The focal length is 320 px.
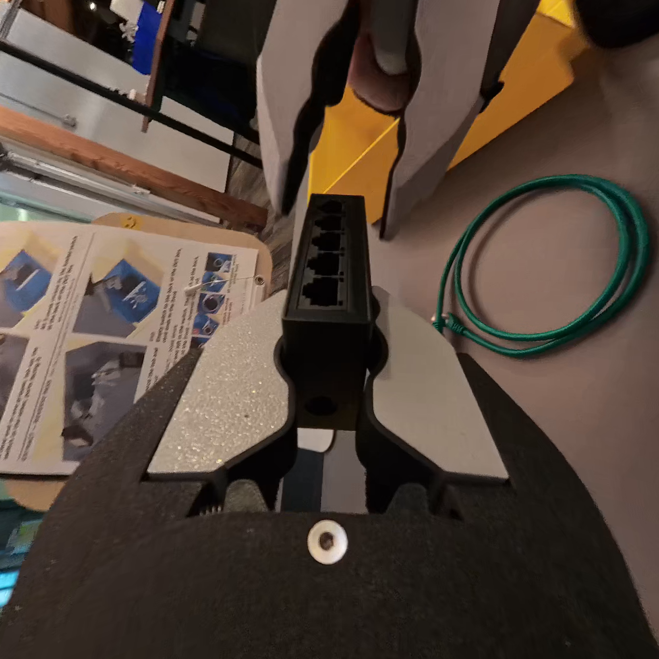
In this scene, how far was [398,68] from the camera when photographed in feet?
0.494

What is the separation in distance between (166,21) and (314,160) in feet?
7.134

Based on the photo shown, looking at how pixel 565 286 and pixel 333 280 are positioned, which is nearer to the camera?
pixel 333 280

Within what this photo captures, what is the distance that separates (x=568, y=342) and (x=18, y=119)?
3428 mm

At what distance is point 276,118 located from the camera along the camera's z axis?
0.118m

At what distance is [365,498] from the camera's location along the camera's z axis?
38.4 cm

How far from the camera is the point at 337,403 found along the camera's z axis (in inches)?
4.11

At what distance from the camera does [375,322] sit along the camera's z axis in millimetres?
105

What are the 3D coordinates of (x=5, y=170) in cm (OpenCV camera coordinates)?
(-360.3, -178.0, 354.5)

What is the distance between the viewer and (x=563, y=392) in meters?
0.237

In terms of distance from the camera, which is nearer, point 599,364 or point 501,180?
point 599,364

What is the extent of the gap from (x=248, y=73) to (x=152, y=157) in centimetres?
285.1

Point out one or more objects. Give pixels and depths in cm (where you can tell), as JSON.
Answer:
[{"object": "printed instruction sheet", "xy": [83, 329], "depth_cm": 37.4}, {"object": "green ethernet cord", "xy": [552, 266]}, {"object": "grey table", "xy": [572, 429], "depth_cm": 22.9}, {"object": "black switch", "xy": [328, 262], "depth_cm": 10.5}]

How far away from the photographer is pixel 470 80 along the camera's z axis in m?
0.105

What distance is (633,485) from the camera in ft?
0.654

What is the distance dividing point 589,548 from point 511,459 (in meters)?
0.016

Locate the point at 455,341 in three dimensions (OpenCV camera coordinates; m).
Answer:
(0.124, 0.010, 0.320)

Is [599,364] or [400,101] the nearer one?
[400,101]
